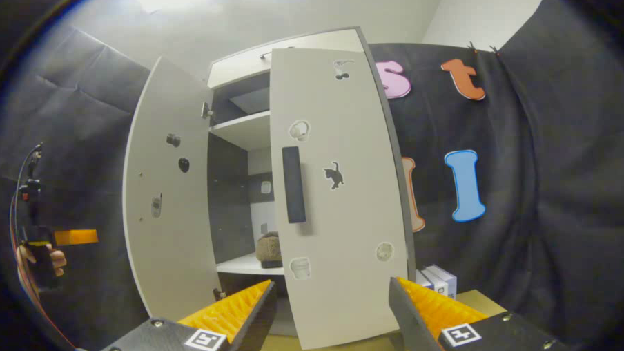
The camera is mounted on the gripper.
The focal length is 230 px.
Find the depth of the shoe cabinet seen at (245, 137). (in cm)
~73.7 centimetres
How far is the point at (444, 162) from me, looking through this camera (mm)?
~733 millimetres
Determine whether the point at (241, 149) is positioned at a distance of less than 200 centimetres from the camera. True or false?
True
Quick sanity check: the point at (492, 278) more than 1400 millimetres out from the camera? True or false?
False
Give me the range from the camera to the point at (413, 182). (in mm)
~749 millimetres
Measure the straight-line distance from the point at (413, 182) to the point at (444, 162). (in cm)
~15.7 centimetres
